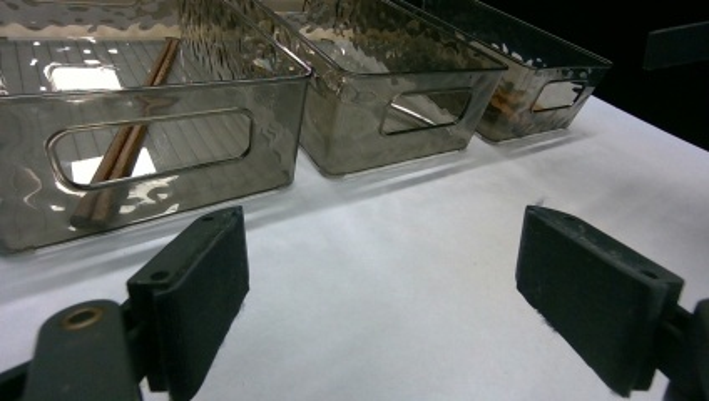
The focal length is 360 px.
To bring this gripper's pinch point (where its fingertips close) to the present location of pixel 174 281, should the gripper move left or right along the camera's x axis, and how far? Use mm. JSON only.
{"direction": "left", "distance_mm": 42}

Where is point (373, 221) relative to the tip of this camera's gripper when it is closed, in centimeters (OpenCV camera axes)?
(0.3, 0.5, 11.6)

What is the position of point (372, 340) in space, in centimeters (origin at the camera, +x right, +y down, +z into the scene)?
(0.8, 6.4, 16.7)

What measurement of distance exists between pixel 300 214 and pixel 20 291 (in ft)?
0.43

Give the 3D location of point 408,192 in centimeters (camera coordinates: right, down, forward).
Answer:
(3.9, -0.6, 26.0)

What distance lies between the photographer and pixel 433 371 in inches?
6.38

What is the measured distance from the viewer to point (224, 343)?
0.498ft

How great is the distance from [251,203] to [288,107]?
62mm

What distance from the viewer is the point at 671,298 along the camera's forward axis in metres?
0.06

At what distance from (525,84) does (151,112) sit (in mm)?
287

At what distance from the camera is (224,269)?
0.09m

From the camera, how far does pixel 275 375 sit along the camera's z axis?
0.481ft

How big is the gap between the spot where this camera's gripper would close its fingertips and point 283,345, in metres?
0.08

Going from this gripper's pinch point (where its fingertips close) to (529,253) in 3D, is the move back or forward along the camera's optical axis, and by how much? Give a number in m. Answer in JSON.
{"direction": "back", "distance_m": 0.021}

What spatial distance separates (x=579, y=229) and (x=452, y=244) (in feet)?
0.49

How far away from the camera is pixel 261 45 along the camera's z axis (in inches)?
9.10

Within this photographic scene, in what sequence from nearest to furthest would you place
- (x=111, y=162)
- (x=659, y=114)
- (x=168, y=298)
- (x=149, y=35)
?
(x=168, y=298)
(x=111, y=162)
(x=149, y=35)
(x=659, y=114)

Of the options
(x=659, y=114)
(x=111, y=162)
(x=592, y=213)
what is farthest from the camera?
(x=659, y=114)

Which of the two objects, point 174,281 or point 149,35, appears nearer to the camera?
point 174,281

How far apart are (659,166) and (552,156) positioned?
0.470 ft

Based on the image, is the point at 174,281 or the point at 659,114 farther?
the point at 659,114

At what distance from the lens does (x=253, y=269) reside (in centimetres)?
18.3

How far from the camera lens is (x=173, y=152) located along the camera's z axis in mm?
235

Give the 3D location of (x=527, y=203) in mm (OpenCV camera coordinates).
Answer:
(136, 2, 283)

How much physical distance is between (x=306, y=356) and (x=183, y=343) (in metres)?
0.10

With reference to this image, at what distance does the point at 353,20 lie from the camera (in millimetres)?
440

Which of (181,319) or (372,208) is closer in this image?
(181,319)
